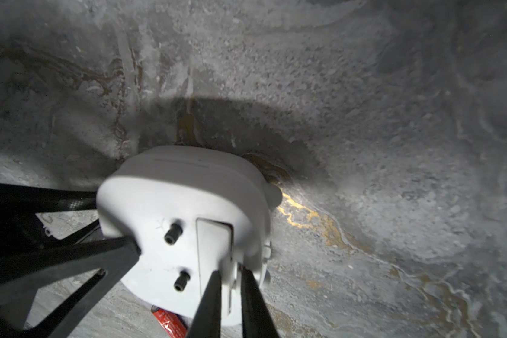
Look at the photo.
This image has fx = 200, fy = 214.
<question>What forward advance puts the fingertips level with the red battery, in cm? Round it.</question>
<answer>5 centimeters forward.</answer>
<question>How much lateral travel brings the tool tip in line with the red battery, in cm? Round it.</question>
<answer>6 centimeters to the left or so.</answer>
